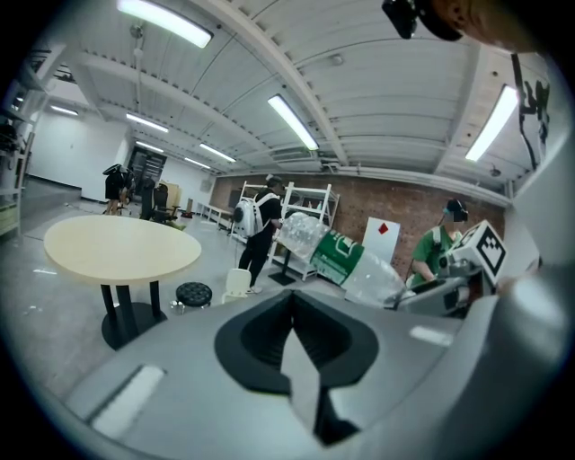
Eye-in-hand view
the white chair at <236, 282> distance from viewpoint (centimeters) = 93.1
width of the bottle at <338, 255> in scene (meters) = 0.060
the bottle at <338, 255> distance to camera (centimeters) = 16.3
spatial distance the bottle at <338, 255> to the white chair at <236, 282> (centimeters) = 96.9
